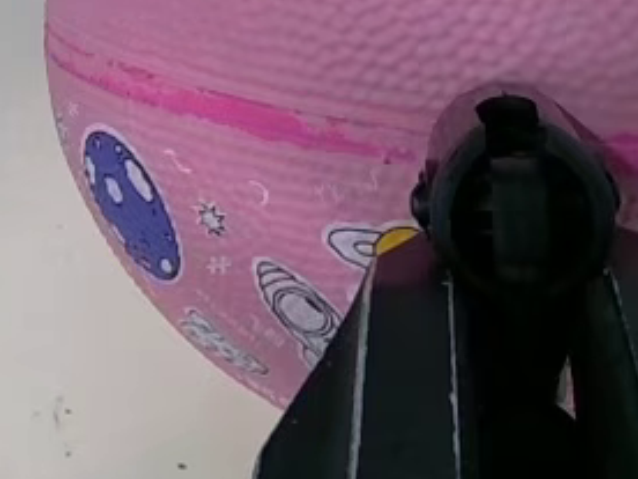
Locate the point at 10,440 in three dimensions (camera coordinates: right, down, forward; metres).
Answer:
(-0.072, 0.048, 0.224)

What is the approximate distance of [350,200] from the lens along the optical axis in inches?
4.06

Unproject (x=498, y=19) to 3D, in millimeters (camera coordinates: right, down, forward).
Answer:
(18, -22, 89)

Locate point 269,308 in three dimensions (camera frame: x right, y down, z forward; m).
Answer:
(-0.006, 0.009, 0.120)

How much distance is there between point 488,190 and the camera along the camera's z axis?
7.9cm

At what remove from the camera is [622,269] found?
0.077 metres

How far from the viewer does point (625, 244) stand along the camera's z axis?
0.267 ft

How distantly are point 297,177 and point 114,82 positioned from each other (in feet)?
0.102

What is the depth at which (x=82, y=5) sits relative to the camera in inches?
4.87

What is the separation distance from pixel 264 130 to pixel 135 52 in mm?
23

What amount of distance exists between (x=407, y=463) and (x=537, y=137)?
0.033 meters

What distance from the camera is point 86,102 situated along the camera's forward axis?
4.98 inches

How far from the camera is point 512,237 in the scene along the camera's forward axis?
0.077 metres

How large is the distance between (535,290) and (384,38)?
0.107ft

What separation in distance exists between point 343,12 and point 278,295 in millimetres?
38

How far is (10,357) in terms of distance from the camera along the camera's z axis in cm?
23.4

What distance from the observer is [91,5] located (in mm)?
122

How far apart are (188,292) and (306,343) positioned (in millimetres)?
20
